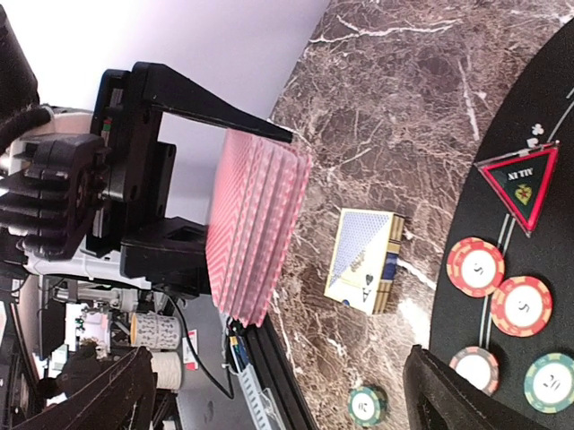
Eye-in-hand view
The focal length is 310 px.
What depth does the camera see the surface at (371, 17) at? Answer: ~0.339 m
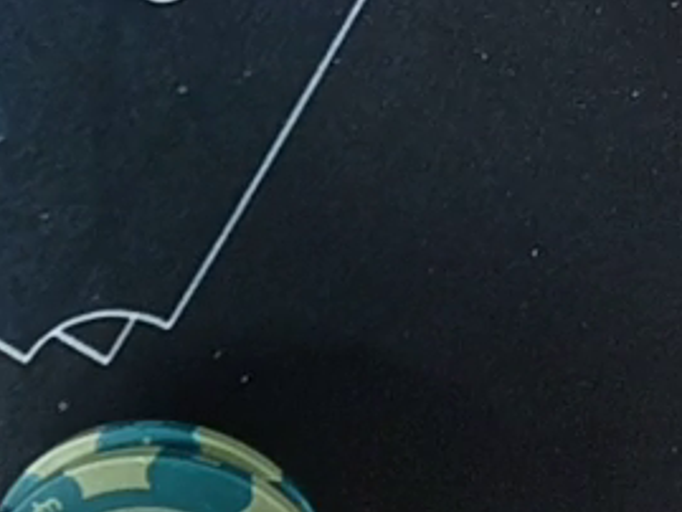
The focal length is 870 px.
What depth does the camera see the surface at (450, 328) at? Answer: ~0.118 m
